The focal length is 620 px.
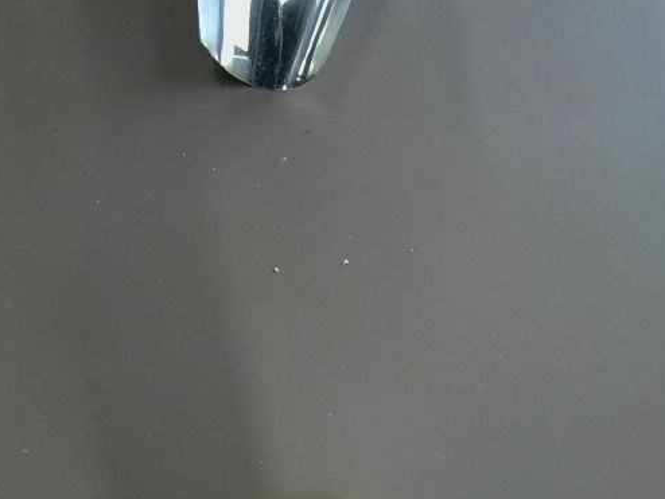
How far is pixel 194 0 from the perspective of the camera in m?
0.353

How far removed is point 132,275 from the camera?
0.358 meters

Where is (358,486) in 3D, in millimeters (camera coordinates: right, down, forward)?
(15, 136, 360)

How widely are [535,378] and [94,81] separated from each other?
0.303 meters

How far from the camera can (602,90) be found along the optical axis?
352mm

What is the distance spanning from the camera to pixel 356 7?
352mm

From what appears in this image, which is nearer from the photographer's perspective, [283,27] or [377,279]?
[283,27]

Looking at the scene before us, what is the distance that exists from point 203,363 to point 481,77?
0.228m

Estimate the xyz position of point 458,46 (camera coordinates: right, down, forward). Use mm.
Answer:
(72, -117, 352)

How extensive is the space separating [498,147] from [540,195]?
3.7 cm

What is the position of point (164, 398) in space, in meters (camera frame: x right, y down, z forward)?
(-0.094, 0.084, 0.360)

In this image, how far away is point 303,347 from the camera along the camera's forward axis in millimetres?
358

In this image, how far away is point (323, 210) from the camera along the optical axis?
1.167ft

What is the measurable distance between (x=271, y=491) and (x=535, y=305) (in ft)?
0.606

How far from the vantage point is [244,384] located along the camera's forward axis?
35.9 cm

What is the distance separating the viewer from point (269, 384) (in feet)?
1.177

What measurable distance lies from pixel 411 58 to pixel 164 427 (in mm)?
252

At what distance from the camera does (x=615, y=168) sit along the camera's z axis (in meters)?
0.353

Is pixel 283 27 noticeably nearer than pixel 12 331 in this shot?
Yes

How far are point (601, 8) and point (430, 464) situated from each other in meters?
0.282
